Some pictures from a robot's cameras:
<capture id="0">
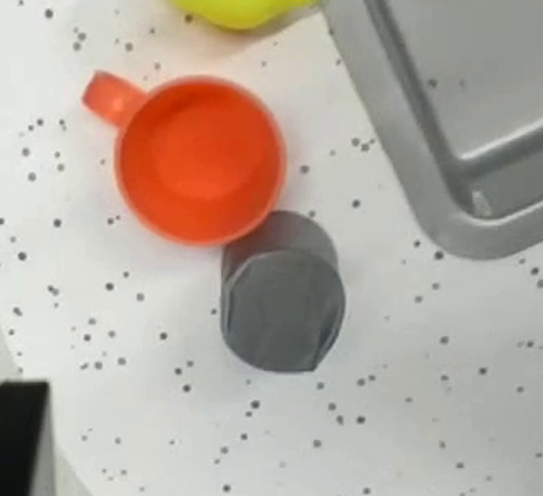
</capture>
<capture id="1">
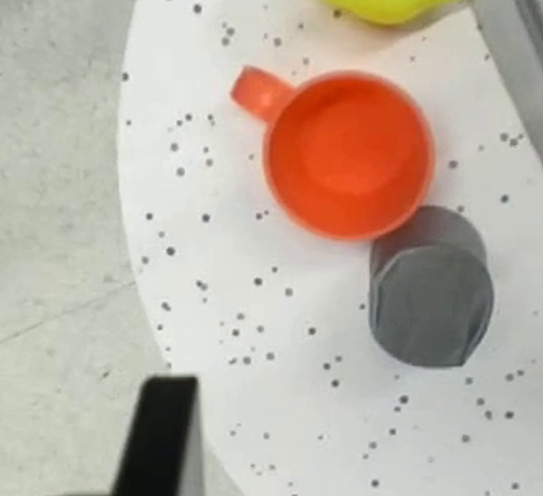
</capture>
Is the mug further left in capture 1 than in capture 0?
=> no
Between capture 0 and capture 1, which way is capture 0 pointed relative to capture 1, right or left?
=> right
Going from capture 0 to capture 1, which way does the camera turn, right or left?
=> left
